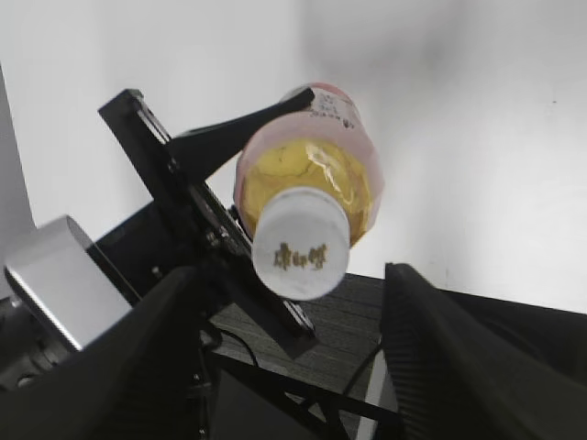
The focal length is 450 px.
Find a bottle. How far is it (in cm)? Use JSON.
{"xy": [313, 179], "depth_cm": 15.0}
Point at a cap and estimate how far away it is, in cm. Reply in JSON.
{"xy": [302, 244], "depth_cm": 12.8}
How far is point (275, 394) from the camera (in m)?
0.510
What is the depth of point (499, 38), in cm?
31.2
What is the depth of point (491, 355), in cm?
7.7
